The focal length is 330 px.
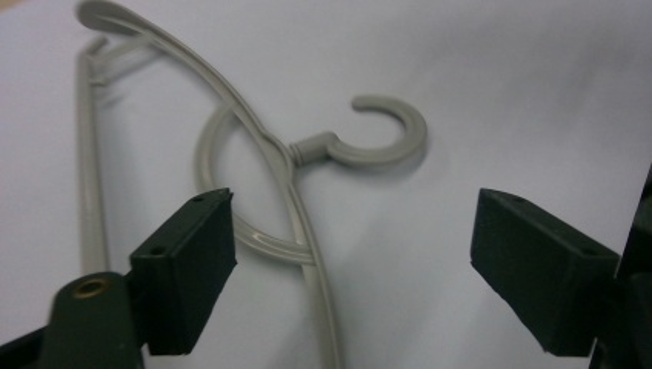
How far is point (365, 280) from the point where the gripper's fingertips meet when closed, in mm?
62

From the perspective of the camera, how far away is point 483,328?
0.146 m

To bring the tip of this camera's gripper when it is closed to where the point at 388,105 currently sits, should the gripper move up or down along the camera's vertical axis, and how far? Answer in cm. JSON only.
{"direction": "up", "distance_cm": 6.0}

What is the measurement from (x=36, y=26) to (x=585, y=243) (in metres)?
0.416

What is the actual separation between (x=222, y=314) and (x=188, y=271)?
0.310 feet

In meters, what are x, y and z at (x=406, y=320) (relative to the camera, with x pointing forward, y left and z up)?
(0.149, -0.036, -0.061)

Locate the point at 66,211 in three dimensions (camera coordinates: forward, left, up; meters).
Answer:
(0.189, 0.148, -0.015)

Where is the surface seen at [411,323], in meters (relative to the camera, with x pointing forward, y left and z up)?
(0.148, -0.038, -0.062)

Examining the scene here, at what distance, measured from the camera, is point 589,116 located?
0.691 ft

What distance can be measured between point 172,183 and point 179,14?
191 millimetres

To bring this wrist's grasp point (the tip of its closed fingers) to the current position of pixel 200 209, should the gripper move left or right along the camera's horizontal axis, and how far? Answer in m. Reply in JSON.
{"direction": "left", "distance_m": 0.042}

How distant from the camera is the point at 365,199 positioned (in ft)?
0.613

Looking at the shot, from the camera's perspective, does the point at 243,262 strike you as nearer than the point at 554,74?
Yes

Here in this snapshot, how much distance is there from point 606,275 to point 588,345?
0.016 metres

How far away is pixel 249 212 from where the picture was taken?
18.5 centimetres

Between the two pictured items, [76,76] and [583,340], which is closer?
[583,340]

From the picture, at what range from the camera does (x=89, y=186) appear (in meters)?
0.195

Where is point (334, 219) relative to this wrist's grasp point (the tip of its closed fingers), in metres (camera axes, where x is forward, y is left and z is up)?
(0.067, 0.005, -0.011)

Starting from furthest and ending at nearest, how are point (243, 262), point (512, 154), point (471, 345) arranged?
point (512, 154), point (243, 262), point (471, 345)

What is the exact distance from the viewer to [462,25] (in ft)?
0.885

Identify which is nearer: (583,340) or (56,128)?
(583,340)

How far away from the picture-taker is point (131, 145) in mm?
215

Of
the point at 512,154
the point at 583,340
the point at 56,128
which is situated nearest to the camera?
the point at 583,340

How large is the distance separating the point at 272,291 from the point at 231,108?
126mm

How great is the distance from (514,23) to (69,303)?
1.063 feet

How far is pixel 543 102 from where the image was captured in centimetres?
21.9

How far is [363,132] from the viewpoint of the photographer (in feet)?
0.703
